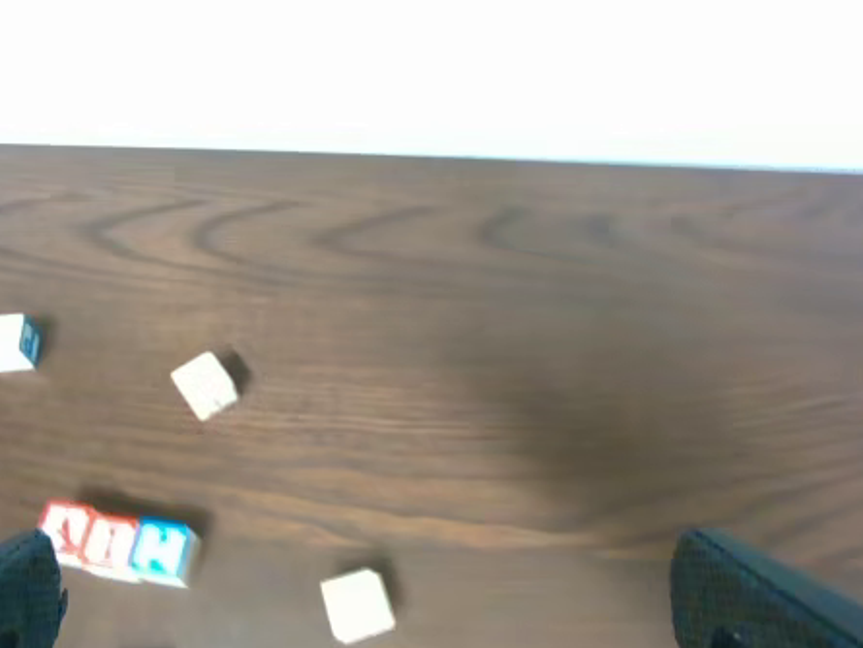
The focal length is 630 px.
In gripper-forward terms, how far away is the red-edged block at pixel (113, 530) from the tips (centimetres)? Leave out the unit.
22.4
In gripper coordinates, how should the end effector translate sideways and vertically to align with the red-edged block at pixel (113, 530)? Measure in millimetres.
left by 146, then down by 186
